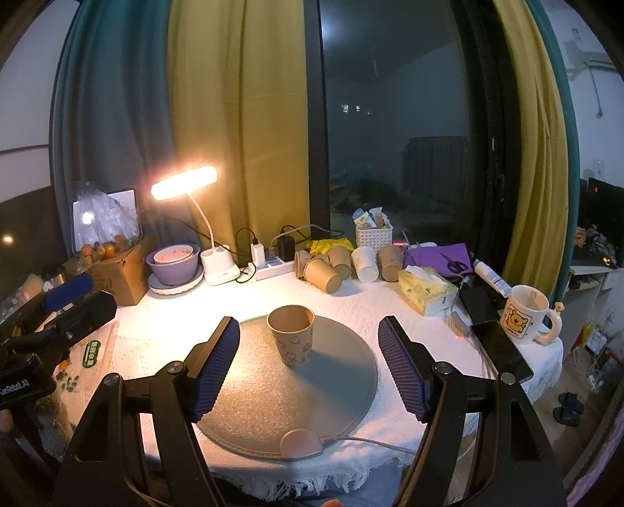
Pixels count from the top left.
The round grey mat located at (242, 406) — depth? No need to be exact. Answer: 291 mm
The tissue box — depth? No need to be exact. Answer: 450 mm
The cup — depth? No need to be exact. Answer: 331 mm
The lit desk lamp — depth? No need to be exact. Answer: 463 mm
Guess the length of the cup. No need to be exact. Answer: 99 mm
